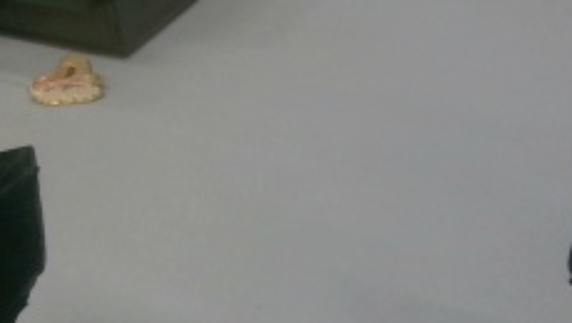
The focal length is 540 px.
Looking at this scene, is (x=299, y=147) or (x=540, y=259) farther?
(x=299, y=147)

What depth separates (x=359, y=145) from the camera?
9.65 inches

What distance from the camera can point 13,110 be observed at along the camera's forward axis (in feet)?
0.882

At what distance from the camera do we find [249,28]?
1.092 feet

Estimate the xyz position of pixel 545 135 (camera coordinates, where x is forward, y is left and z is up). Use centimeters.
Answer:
(24.9, -11.6, 1.2)

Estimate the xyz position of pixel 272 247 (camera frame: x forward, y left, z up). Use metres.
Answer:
(0.201, 0.005, -0.031)

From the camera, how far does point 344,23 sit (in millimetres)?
334

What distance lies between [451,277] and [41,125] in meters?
0.198

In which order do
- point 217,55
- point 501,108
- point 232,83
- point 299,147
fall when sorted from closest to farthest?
1. point 299,147
2. point 501,108
3. point 232,83
4. point 217,55

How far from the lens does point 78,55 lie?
308 millimetres

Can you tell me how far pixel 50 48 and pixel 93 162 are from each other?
0.119 metres

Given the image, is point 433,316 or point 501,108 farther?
point 501,108

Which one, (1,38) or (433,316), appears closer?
(433,316)

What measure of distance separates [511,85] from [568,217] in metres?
0.091

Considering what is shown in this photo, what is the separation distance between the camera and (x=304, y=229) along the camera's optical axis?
0.207 meters

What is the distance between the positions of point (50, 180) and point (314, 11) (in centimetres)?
20.0

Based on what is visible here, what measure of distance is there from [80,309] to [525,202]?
171mm

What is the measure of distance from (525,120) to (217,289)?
0.164 metres

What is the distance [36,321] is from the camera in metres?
0.177

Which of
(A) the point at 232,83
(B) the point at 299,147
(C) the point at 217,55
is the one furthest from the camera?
(C) the point at 217,55

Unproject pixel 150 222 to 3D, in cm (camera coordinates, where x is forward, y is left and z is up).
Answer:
(21.1, 5.3, -2.4)

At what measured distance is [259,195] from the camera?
0.222 metres

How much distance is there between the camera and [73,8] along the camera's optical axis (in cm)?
29.6
